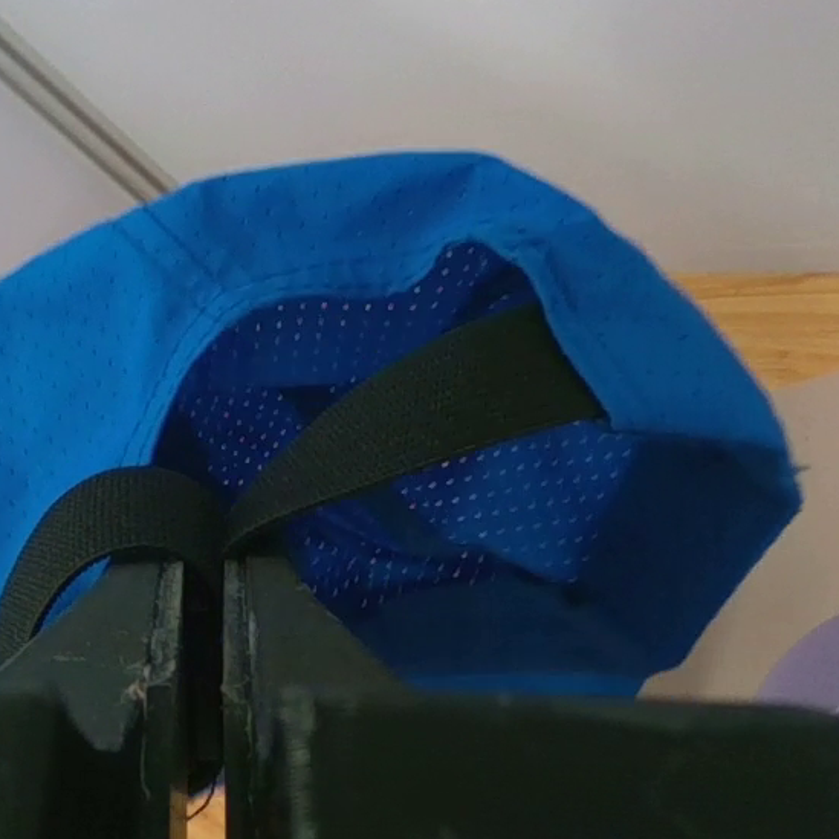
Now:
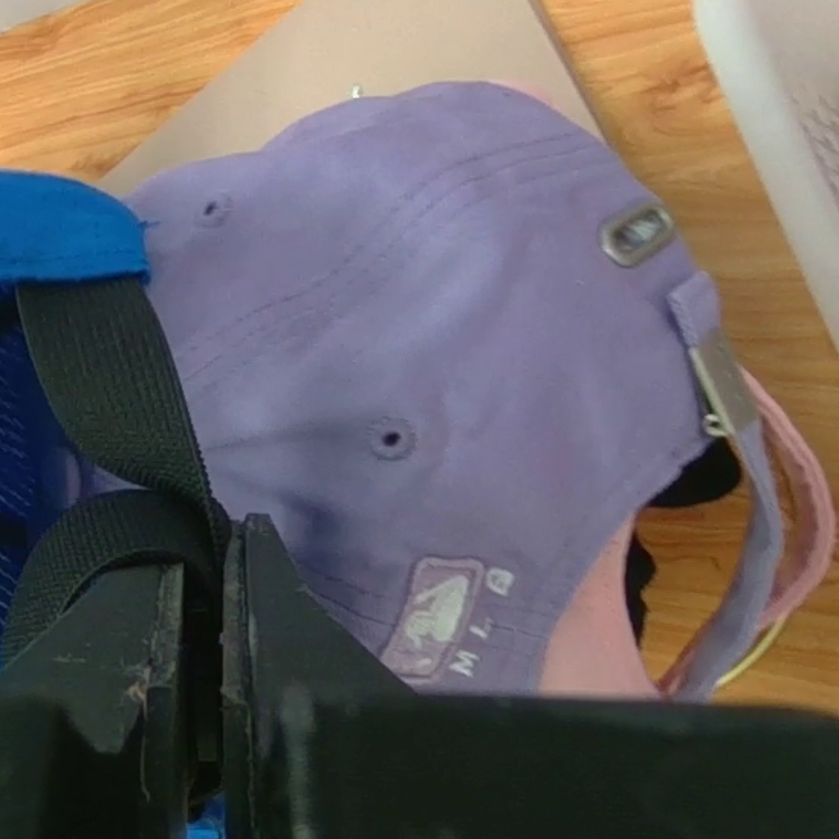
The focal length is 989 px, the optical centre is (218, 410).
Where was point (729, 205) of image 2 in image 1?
out of view
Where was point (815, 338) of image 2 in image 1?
out of view
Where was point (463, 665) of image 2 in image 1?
out of view
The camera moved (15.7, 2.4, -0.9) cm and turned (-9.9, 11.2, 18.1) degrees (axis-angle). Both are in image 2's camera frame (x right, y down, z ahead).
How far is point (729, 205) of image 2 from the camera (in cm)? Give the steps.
Match in image 1: out of view, so can't triangulate
Depth by eye ≈ 38.6 cm
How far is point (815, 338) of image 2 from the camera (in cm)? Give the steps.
Match in image 1: out of view, so can't triangulate
Depth by eye ≈ 35.7 cm
